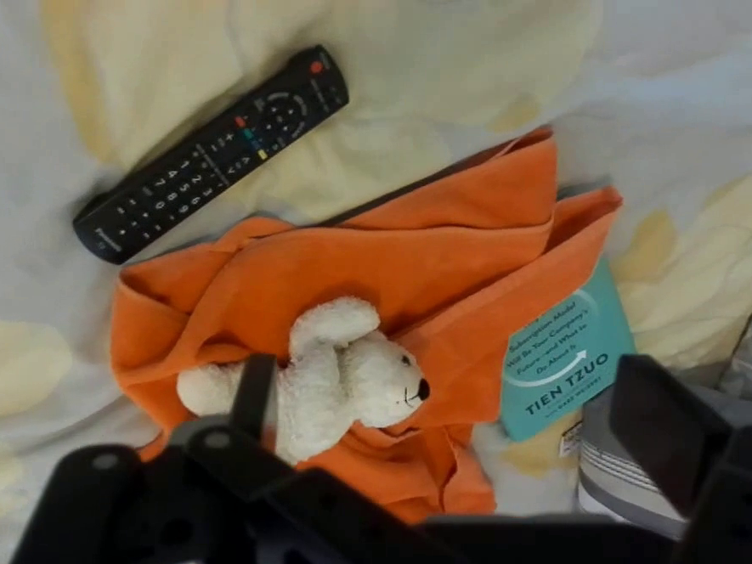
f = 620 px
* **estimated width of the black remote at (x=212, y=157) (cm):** 4.8
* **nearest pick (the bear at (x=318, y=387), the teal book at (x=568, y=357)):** bear
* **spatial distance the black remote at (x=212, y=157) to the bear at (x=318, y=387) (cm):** 18.1
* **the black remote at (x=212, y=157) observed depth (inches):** 17.3
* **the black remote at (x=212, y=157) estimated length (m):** 0.218
